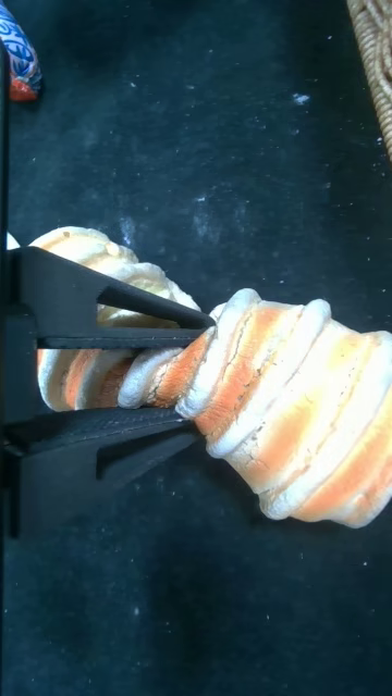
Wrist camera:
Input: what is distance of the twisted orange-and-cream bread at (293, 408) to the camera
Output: 3.6 inches.
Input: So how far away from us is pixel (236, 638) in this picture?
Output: 4.6 inches.
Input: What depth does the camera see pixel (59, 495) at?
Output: 2.7 inches.
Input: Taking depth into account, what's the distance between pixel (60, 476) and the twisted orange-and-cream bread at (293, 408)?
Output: 2.3 inches.
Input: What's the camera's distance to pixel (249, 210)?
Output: 5.7 inches.
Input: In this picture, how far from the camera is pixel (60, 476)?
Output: 2.7 inches.
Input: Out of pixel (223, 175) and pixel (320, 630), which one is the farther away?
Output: Pixel (223, 175).
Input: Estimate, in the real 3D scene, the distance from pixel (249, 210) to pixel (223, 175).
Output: 0.8 inches.
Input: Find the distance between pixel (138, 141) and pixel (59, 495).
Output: 6.3 inches.
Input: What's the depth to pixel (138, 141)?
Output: 6.6 inches.
